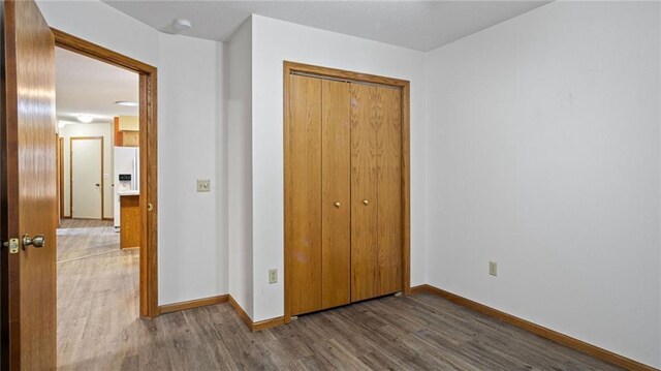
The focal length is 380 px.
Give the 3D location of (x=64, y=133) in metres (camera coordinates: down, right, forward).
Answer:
(-1.23, -6.31, 9.02)

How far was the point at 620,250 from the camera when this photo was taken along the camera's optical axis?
90.0 inches

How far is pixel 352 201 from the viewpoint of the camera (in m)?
3.29

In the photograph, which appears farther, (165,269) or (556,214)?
(165,269)

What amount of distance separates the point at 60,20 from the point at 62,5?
0.31 ft

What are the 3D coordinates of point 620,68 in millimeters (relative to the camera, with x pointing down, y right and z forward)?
(-696, 1726, 2266)

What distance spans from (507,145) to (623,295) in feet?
4.03

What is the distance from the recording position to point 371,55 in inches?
131

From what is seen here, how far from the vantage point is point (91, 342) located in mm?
2611

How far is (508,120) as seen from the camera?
2916 millimetres

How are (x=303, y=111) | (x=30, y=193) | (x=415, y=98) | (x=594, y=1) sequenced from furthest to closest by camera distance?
(x=415, y=98)
(x=303, y=111)
(x=594, y=1)
(x=30, y=193)

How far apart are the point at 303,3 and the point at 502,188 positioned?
6.64 feet

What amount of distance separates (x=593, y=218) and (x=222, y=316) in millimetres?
2759

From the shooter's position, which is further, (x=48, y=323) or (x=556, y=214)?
(x=556, y=214)

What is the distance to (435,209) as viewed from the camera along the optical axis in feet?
11.8

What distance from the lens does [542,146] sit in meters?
2.69

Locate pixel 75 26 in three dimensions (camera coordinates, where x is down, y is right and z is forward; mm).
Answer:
(-991, -1587, 2369)

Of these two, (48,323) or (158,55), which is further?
(158,55)

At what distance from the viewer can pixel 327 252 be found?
3178mm

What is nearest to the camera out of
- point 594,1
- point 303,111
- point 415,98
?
point 594,1

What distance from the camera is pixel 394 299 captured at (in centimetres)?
348

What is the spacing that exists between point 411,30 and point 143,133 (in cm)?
231

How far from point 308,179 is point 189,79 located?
1.32m
